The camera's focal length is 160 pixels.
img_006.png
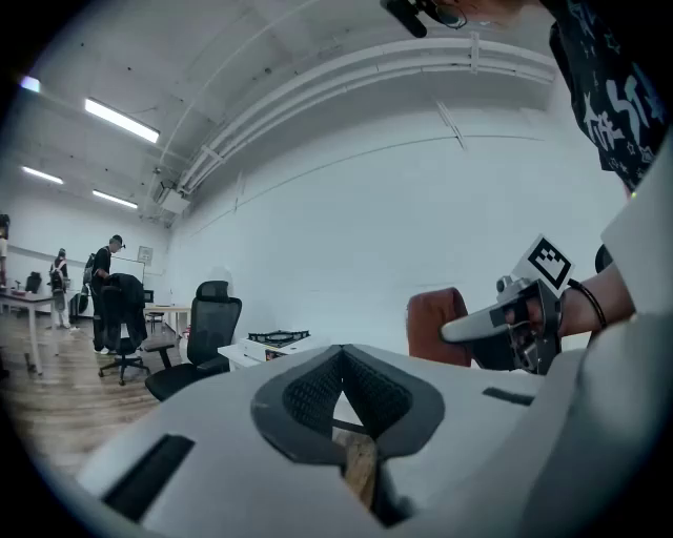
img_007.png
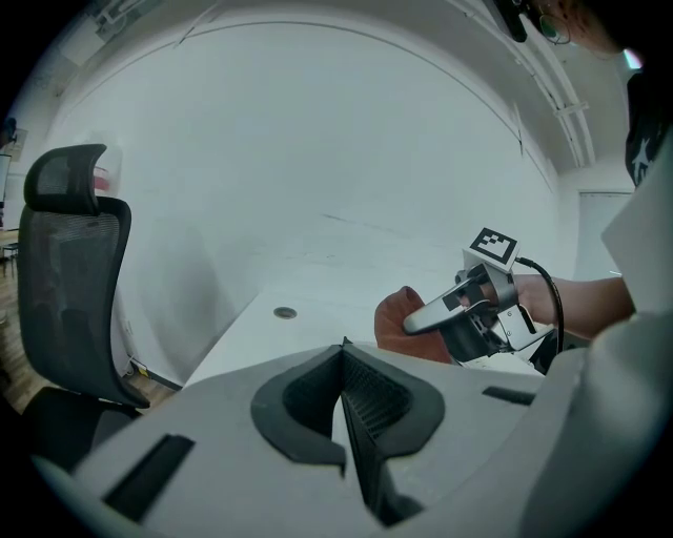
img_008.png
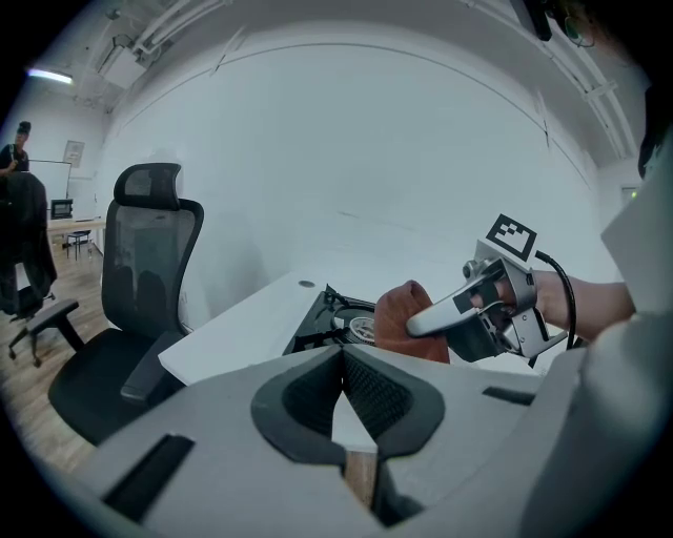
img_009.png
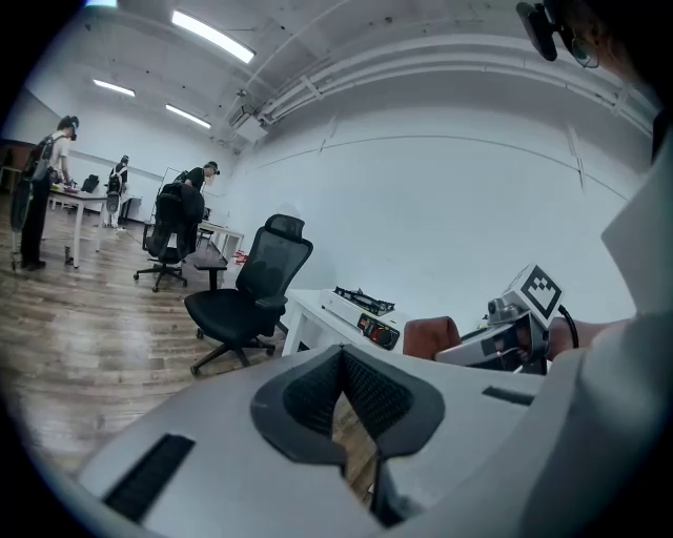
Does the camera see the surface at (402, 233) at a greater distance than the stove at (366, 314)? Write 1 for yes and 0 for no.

1

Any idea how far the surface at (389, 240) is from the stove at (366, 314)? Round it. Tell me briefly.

It comes to 75 centimeters.

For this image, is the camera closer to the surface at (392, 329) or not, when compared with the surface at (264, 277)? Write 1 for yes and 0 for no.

1

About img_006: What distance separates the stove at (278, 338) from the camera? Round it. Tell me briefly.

Approximately 65 centimeters.

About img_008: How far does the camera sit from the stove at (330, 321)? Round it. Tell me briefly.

Approximately 26 centimeters.

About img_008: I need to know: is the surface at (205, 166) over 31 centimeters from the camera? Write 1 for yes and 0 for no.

1

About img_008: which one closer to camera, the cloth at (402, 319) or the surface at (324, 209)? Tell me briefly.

The closer one is the cloth at (402, 319).

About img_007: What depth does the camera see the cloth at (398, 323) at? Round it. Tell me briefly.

Close to 20 centimeters.

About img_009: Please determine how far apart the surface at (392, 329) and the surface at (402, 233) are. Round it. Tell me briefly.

80 centimeters or so.

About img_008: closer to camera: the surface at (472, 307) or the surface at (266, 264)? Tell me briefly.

I'd say the surface at (472, 307).

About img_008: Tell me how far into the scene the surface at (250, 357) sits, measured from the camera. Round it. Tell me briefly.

That's 23 centimeters.

